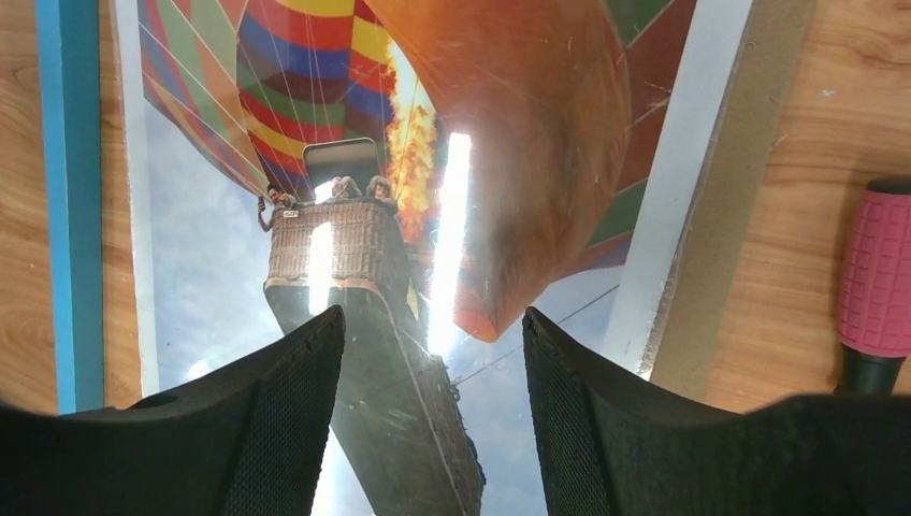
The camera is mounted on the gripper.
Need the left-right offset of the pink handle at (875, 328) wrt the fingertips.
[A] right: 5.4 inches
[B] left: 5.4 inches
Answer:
[A] right: 5.4 inches
